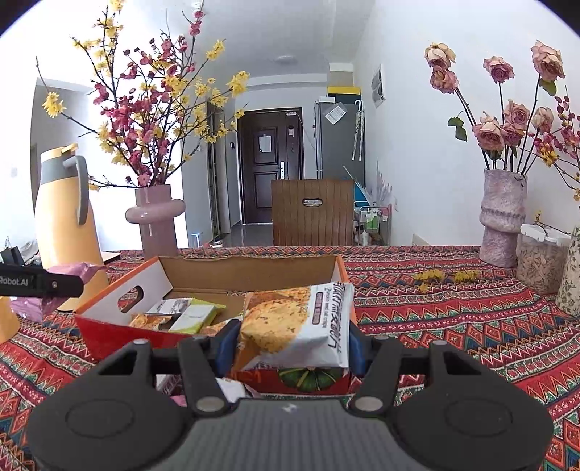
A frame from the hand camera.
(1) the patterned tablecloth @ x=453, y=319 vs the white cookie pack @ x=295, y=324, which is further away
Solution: the patterned tablecloth
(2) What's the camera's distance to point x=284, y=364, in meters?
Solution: 0.113 meters
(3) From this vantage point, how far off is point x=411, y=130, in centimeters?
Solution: 140.3 centimeters
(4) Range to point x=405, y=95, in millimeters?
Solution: 1379 millimeters
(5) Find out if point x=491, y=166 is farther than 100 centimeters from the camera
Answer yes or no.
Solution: no
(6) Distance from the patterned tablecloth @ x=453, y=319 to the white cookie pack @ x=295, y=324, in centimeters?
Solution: 32.9 centimeters
